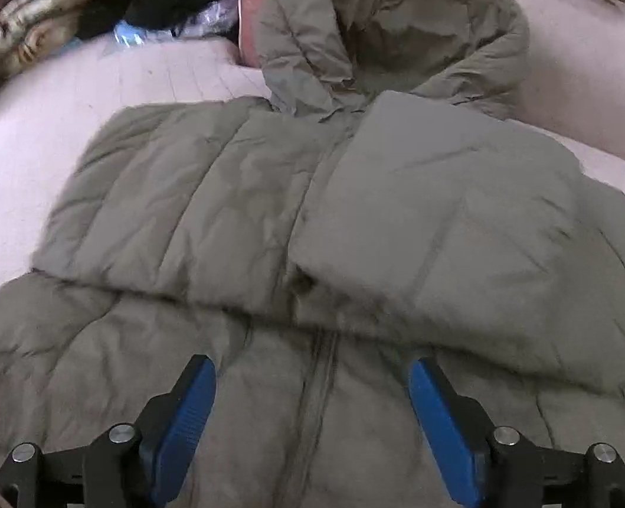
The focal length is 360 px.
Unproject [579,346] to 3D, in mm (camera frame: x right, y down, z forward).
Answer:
(154, 52, 163)

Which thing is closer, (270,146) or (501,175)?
(501,175)

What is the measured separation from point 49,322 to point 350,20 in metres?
0.392

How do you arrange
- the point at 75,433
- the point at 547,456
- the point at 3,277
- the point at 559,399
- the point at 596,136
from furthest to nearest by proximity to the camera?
1. the point at 596,136
2. the point at 3,277
3. the point at 559,399
4. the point at 75,433
5. the point at 547,456

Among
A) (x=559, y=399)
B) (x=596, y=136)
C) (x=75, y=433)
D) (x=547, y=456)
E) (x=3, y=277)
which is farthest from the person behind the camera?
(x=596, y=136)

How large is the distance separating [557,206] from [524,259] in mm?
50

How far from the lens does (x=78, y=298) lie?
198 mm

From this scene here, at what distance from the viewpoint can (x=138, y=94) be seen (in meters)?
0.400

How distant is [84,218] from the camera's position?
21.7 cm

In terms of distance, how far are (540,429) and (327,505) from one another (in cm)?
12.8

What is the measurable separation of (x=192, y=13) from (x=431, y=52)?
391 millimetres

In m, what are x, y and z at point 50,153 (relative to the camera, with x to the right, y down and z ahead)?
(-0.314, -0.124, 0.340)

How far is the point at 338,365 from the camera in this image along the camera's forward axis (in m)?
0.193

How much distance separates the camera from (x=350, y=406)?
0.178m

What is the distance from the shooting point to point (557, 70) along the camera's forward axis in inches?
13.89

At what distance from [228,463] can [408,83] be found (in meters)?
0.377

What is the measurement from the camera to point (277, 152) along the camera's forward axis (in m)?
0.252

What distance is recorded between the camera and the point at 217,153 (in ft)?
0.805

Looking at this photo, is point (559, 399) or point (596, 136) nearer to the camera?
point (559, 399)

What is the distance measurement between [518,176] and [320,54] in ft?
0.719

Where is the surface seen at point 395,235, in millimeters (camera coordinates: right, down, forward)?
(35, -8, 152)

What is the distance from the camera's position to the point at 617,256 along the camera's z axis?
157 mm

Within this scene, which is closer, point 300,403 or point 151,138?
point 300,403
